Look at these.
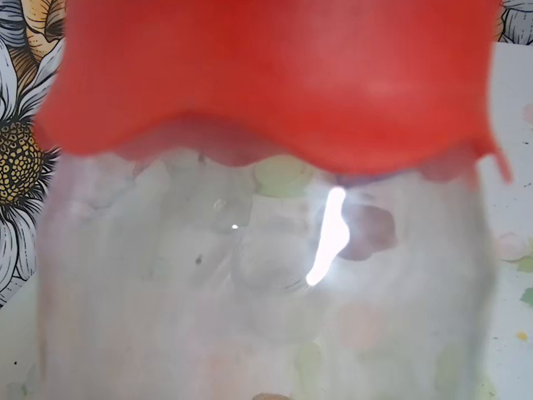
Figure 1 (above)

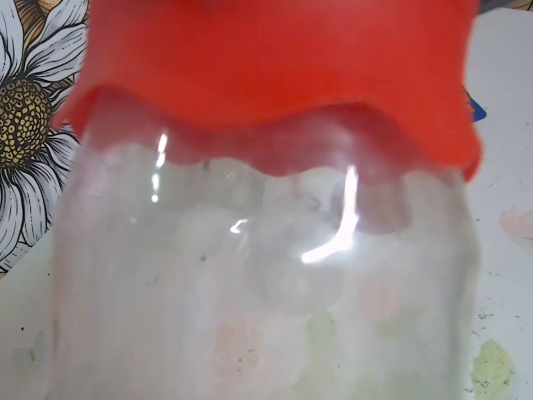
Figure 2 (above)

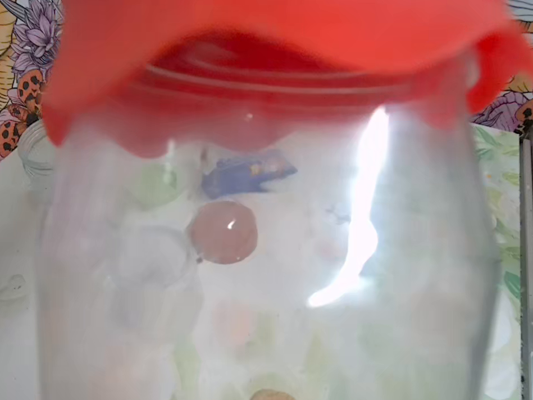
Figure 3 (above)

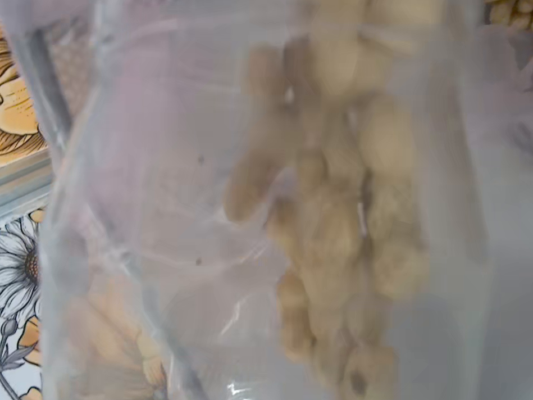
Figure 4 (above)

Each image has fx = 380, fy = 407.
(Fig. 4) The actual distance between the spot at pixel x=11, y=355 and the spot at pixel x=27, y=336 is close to 0.020 metres.
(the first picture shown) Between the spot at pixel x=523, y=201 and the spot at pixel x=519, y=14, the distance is 0.324 metres.
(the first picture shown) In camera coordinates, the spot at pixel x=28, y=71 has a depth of 0.453 metres.
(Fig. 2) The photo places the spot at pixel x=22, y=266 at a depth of 0.480 metres.
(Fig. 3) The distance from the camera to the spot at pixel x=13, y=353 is 0.362 metres.
